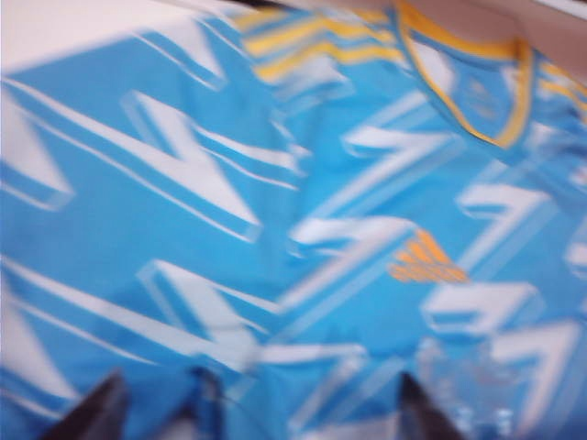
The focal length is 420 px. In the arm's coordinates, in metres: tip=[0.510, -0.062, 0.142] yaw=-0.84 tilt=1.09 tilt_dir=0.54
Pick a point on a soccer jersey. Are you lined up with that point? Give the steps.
Soccer jersey: at (304, 206)
Spot straight below the gripper: (193, 426)
Error right in the image ~ 0.047 m
Error up in the image ~ 0.119 m
Image right, in the arm's axes = (cos(yaw), sin(yaw)) = (cos(-0.84), sin(-0.84)) = (0.667, -0.745)
Image up, in the arm's axes = (-sin(yaw), cos(yaw)) = (0.745, 0.667)
Move = error right * image right + error up * image up = 0.047 * (0.667, -0.745) + 0.119 * (0.745, 0.667) = (0.120, 0.044) m
Goal = tip + move = (0.510, -0.062) + (0.120, 0.044) = (0.630, -0.018) m
Length of the move = sqrt(0.120**2 + 0.044**2) = 0.128 m
Lined up (within 0.02 m)? 0.128 >= 0.02, so no
